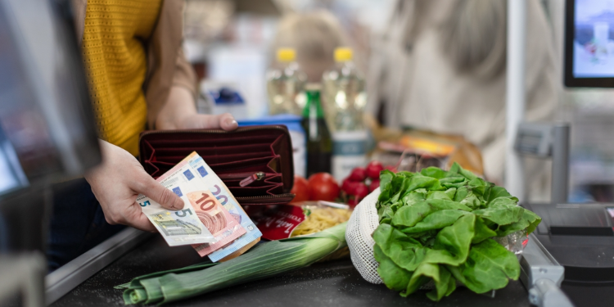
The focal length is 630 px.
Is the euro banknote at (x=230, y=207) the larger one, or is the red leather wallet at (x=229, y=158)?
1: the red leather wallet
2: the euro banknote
1: the red leather wallet
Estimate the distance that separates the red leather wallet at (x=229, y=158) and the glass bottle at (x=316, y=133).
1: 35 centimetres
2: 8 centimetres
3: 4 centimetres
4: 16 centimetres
1: 35 centimetres
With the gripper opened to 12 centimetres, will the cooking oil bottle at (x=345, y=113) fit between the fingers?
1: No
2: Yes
2: Yes
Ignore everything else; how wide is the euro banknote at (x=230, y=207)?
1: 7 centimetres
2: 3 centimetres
1: 7 centimetres
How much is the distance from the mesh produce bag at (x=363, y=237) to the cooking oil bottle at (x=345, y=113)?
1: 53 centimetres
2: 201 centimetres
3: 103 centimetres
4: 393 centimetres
1: 53 centimetres
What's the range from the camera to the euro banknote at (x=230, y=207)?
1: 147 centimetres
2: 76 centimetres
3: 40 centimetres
2: 76 centimetres
